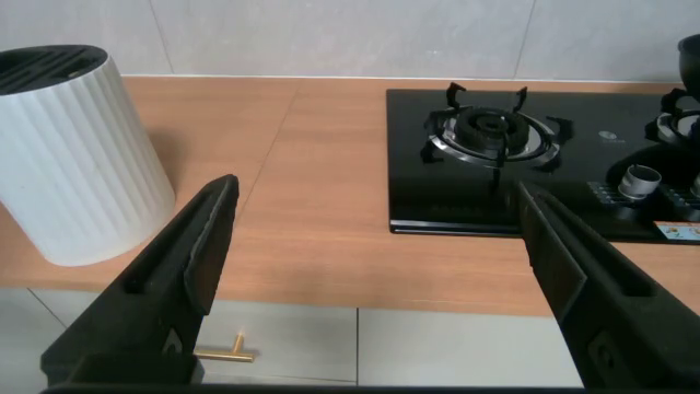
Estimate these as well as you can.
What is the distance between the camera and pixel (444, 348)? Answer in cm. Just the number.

43.5

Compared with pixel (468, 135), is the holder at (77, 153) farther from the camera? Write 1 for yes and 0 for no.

0

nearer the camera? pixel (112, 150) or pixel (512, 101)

pixel (112, 150)

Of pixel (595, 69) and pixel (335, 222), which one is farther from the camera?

pixel (595, 69)

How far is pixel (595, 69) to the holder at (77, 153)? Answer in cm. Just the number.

90.8

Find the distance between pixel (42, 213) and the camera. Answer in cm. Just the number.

34.8

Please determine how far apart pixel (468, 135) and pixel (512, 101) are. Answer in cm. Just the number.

18.2

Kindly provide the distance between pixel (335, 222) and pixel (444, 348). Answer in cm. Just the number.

20.2

